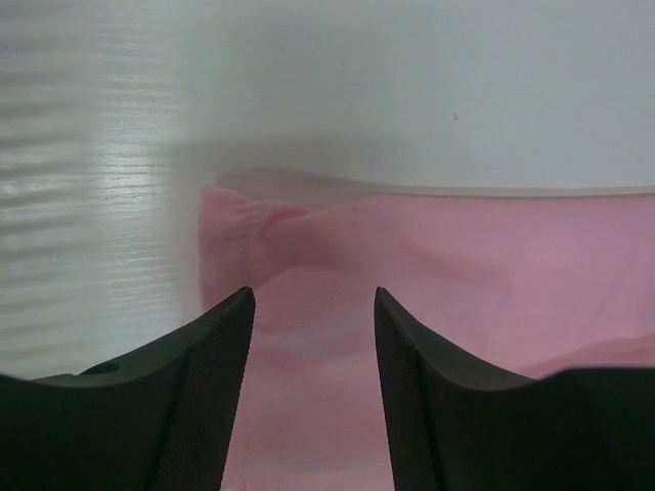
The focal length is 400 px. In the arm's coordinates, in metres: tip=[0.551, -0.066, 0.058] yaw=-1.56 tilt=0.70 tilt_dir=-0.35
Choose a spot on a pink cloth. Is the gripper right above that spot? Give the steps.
Pink cloth: pixel (461, 266)
Spot straight below the gripper: (291, 267)
Error right in the picture ≈ 0.089 m
Error up in the picture ≈ -0.006 m
Picture right, in the arm's axes = (cos(yaw), sin(yaw)) = (cos(-1.56), sin(-1.56)) = (0.011, -1.000)
Picture up, in the arm's axes = (-sin(yaw), cos(yaw)) = (1.000, 0.011)
Move = error right × picture right + error up × picture up = 0.089 × (0.011, -1.000) + (-0.006) × (1.000, 0.011) = (-0.005, -0.089) m
New position = tip + move = (0.551, -0.066) + (-0.005, -0.089) = (0.546, -0.155) m
Length of the move = √((-0.005)² + (-0.089)²) = 0.089 m
Lined up (within 0.02 m)? 0.089 ≥ 0.02, so no
